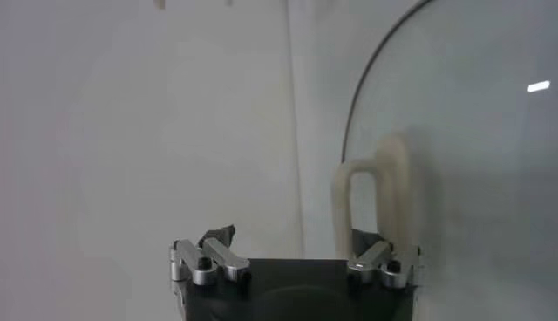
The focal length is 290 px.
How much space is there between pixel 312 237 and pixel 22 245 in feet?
1.600

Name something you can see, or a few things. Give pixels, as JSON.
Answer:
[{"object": "handle", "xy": [370, 205]}]

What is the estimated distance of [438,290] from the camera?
0.661 feet

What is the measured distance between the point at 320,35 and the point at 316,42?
1.9 centimetres

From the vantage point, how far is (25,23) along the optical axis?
1.603 feet

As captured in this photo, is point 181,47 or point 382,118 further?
point 181,47

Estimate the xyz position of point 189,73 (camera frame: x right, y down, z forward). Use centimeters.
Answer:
(-16.7, -16.1, 52.5)

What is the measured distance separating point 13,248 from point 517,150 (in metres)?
0.671

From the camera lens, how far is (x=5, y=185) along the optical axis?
0.476m

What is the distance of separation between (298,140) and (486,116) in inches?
15.21

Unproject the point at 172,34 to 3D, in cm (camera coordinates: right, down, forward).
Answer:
(-19.8, -23.3, 52.2)

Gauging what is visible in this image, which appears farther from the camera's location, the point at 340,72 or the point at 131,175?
the point at 131,175

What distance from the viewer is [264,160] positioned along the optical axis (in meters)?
0.540

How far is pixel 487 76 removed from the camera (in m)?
0.153

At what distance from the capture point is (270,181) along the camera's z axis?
0.540 meters

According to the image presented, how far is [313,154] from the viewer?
0.452 m

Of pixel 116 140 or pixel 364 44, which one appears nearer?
pixel 364 44

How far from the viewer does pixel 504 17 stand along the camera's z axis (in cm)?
14.2
